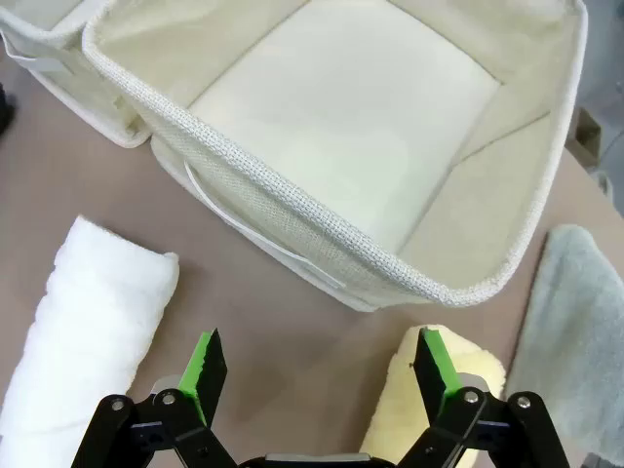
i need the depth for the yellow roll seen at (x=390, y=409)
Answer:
20.2 cm
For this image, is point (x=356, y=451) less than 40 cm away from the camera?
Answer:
yep
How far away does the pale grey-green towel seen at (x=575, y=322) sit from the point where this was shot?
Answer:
21.4 cm
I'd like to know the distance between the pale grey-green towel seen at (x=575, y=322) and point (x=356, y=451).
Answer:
19.6 cm
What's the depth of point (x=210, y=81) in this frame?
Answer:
25.9 cm
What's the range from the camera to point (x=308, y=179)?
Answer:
26.4 cm
